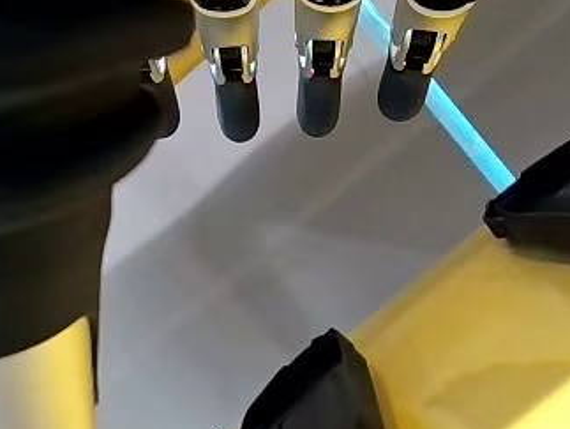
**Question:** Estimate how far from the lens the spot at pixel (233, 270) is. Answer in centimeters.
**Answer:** Around 84.6 cm.

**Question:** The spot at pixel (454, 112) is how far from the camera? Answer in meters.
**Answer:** Somewhere near 0.771 m.

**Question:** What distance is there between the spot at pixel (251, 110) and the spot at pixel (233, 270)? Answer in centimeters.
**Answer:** Best guess: 66.9 cm.

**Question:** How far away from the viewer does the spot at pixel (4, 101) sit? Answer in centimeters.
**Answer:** It's 5.0 cm away.

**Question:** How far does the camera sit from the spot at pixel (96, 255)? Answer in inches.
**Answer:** 2.7 in.

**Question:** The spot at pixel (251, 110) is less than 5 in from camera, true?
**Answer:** No.

